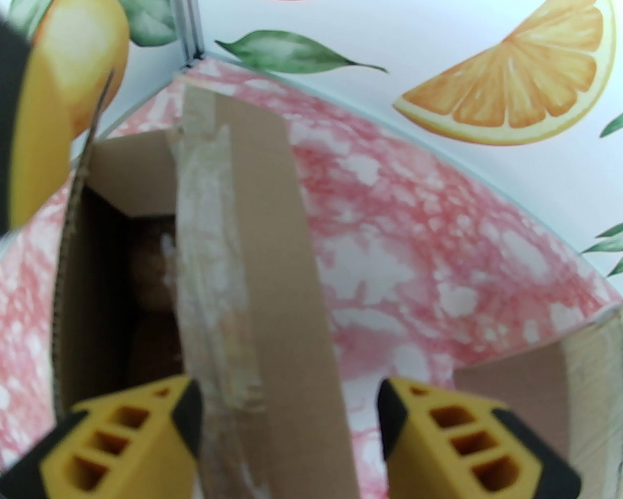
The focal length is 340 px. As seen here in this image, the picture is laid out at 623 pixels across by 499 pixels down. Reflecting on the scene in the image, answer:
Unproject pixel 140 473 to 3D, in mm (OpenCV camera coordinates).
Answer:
(-33, 45, 47)

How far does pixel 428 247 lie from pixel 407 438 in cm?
30.4

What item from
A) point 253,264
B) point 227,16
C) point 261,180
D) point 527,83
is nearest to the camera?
point 253,264

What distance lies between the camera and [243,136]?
166 millimetres

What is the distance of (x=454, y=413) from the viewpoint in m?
0.07

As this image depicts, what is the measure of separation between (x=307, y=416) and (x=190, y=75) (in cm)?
51.8

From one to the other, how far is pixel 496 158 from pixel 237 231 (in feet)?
1.29

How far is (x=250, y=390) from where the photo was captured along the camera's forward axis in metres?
0.11

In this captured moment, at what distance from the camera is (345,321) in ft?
1.02

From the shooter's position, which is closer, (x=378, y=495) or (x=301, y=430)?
(x=301, y=430)

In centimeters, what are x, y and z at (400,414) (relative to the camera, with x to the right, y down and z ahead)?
(2.4, 4.3, 7.6)

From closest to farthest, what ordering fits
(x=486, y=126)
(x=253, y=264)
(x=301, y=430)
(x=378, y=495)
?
(x=301, y=430) < (x=253, y=264) < (x=378, y=495) < (x=486, y=126)

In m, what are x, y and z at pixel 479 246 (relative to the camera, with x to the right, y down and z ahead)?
(0.200, -0.002, 0.357)

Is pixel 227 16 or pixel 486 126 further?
pixel 227 16

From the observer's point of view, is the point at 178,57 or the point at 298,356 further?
the point at 178,57

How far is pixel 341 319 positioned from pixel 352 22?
1.164 ft

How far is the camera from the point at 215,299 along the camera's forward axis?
116 millimetres

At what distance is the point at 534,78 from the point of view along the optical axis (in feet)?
0.87

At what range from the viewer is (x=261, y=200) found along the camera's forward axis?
0.15m

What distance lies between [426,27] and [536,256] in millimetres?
315

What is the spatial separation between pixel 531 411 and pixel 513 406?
0.074 ft

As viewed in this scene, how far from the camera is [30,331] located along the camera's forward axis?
0.871 ft

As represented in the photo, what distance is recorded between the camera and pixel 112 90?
426 millimetres
